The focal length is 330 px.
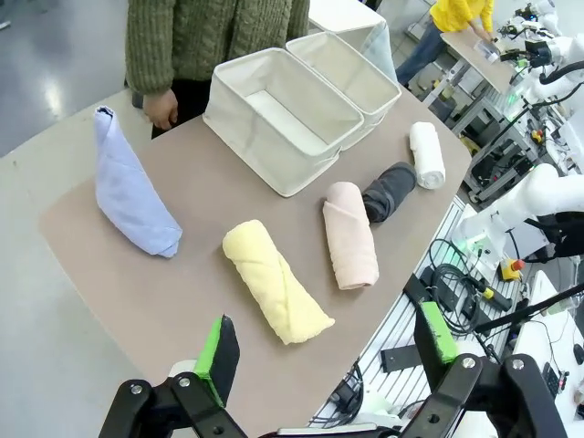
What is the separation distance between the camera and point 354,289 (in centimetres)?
72.2

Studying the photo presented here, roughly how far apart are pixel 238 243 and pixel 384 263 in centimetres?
41.4

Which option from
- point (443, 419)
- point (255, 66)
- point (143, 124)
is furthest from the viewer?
point (143, 124)

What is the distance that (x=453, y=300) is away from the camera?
3.283ft

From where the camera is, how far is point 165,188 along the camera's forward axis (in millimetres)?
624

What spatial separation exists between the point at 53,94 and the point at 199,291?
6.126ft

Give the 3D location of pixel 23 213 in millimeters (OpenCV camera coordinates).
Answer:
(-1224, -57, 1208)

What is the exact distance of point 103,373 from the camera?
1138 mm

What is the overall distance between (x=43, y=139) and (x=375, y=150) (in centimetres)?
167.8

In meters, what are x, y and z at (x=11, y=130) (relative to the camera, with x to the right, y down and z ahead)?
(-1.520, -0.534, 1.332)

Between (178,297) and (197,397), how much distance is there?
48.4cm

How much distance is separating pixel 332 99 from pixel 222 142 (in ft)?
0.924

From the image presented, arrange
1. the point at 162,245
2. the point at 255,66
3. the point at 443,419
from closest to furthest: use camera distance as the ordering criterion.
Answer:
1. the point at 443,419
2. the point at 162,245
3. the point at 255,66

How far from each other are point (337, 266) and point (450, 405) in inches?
23.22

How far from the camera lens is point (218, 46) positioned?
0.691 m

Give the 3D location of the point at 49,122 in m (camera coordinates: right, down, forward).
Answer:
(-1.337, -0.588, 1.485)

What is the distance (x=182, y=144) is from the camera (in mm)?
692

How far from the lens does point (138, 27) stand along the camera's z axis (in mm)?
531

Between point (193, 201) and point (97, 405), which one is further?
point (97, 405)

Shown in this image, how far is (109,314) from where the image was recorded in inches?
18.22

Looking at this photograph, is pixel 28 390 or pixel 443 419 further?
pixel 28 390

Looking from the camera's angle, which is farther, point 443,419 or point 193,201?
point 193,201

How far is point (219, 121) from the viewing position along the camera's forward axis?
0.700 m
